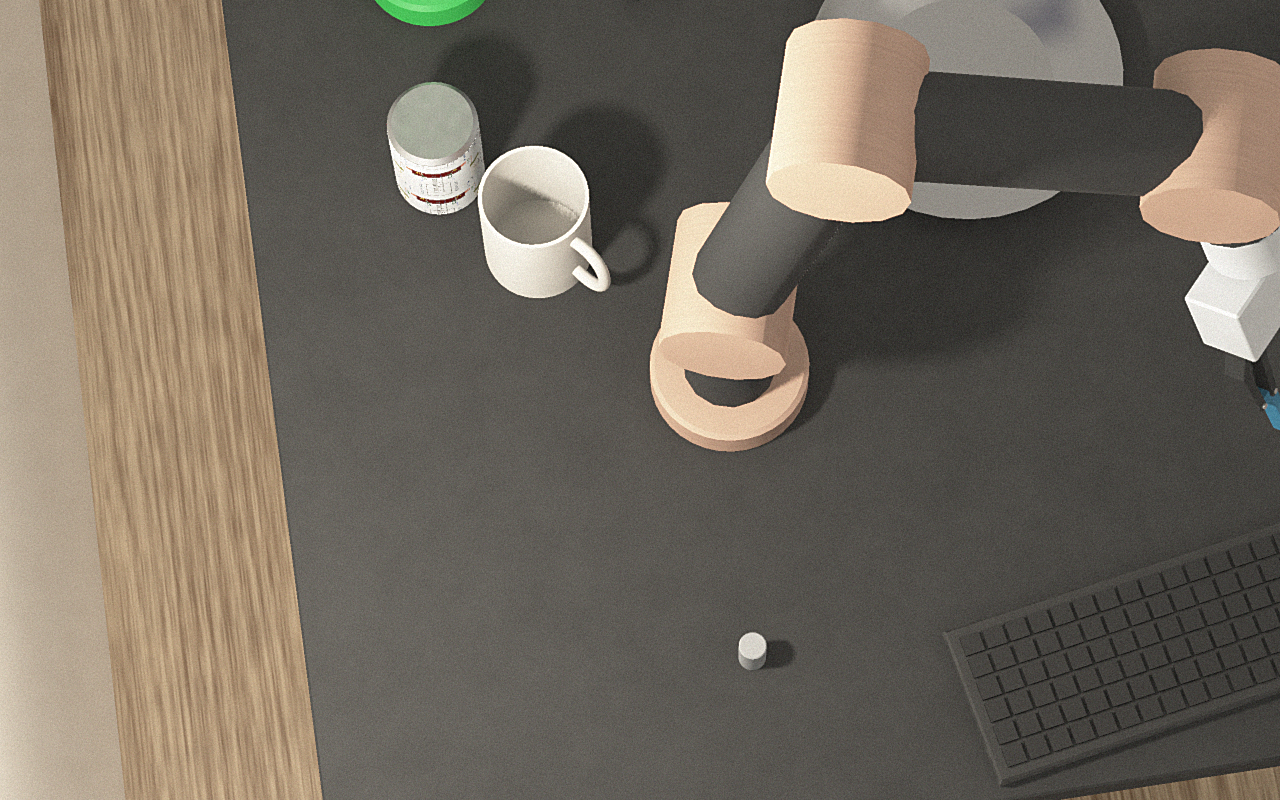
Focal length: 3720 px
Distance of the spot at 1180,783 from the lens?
roughly 3.80 m

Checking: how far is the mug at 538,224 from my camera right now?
roughly 3.08 m

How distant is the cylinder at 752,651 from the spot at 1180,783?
roughly 1.01 m

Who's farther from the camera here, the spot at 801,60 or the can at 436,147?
the can at 436,147

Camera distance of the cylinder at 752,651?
roughly 2.92 m

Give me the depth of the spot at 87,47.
roughly 4.09 m

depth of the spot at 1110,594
roughly 2.95 m

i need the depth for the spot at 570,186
roughly 3.03 m

